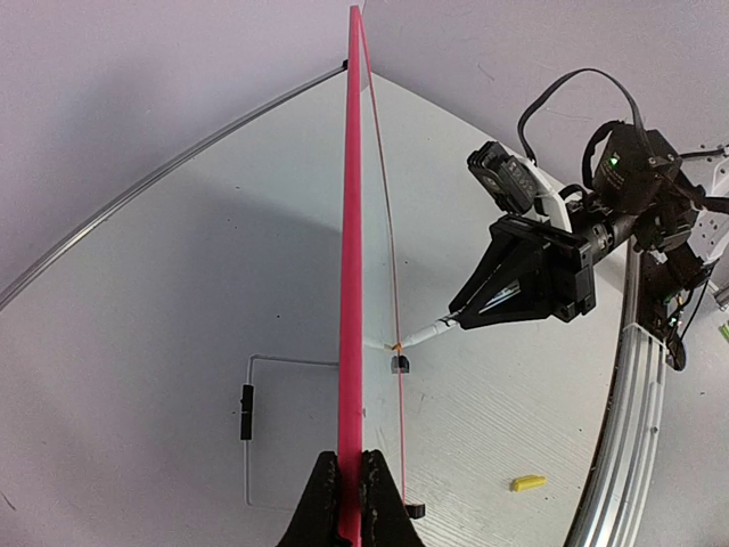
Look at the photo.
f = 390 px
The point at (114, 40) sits 13 in from the camera.
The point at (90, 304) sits 15 in from the camera.
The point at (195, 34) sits 17 in from the camera.
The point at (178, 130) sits 20 in from the camera.
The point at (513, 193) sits 10 in from the camera.
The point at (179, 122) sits 20 in from the camera.
